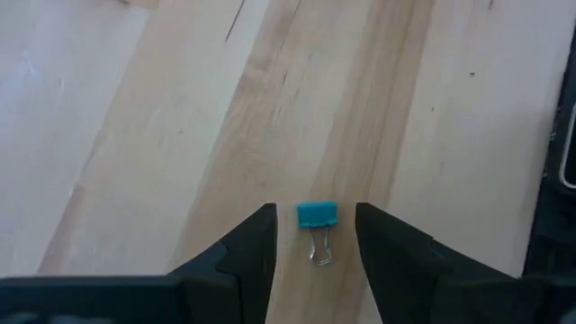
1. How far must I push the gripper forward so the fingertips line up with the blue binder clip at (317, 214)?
0.007 meters
